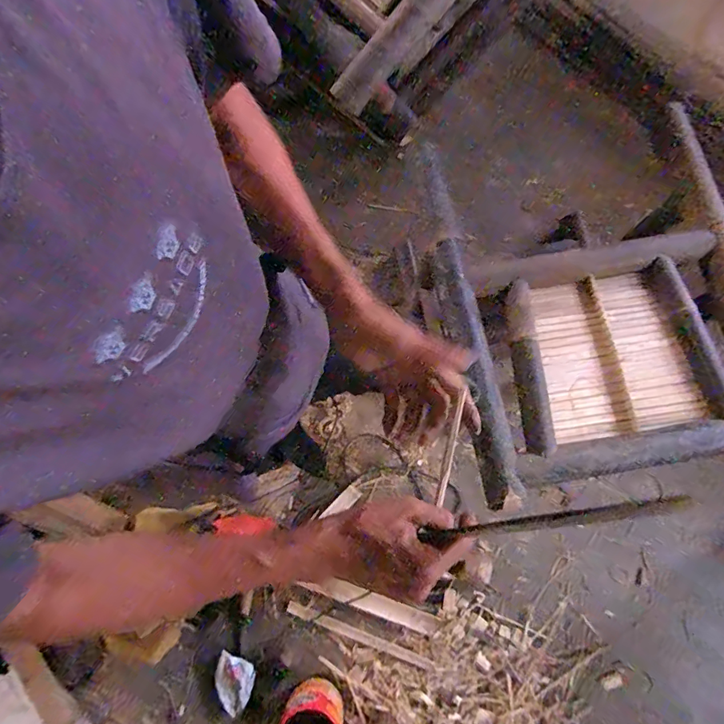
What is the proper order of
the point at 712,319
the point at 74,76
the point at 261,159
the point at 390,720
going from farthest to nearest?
the point at 390,720 → the point at 712,319 → the point at 261,159 → the point at 74,76

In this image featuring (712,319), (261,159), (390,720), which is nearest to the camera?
(261,159)

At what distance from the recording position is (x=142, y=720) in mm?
1046

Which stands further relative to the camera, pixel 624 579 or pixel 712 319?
pixel 624 579

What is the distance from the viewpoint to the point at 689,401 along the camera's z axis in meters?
0.834

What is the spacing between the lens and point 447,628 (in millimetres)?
1145

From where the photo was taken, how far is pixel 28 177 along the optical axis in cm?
16.4

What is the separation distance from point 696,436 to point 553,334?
1.008 ft

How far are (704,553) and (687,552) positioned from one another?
0.038m

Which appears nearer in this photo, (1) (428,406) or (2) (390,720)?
(1) (428,406)

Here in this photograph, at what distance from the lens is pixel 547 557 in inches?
46.08

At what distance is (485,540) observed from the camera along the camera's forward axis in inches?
46.49

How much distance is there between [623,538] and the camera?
117.0 centimetres

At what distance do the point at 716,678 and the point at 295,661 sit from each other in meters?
1.038

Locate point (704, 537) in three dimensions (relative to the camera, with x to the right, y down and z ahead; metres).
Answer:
(0.876, 0.449, 1.142)

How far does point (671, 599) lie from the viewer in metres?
1.140

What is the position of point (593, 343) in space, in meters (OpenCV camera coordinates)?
(0.451, -0.035, 0.869)

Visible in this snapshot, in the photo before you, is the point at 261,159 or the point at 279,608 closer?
the point at 261,159

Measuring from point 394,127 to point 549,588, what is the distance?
1.241 meters

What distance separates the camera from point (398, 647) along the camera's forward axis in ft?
3.703

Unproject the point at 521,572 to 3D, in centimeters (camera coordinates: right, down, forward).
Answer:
(41.5, 54.8, 116.2)

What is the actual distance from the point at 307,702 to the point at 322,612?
0.187 metres

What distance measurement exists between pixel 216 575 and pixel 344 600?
0.337 metres
